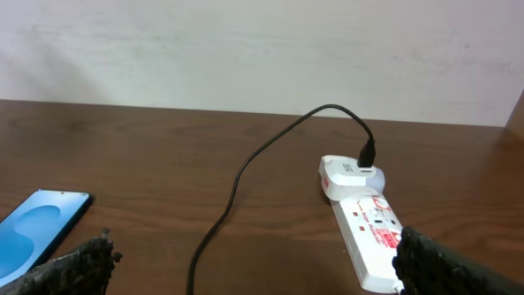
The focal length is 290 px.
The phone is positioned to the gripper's left.
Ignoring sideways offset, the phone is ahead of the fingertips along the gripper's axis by 14.5 cm.
